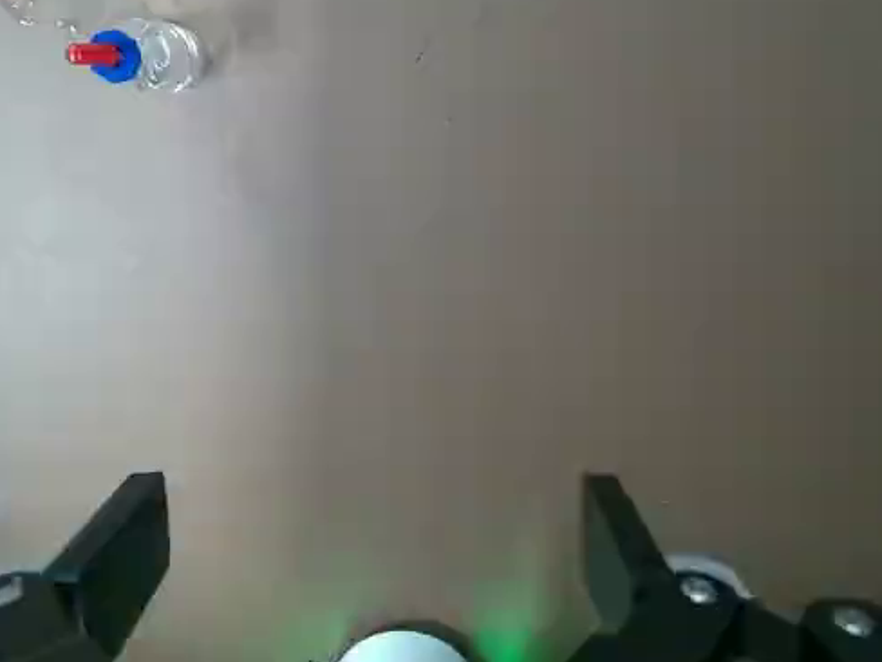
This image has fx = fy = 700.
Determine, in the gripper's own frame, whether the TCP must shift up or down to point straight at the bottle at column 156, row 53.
up
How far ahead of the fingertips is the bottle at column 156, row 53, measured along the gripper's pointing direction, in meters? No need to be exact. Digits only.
0.37
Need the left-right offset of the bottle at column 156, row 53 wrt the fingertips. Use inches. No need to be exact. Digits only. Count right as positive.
-7
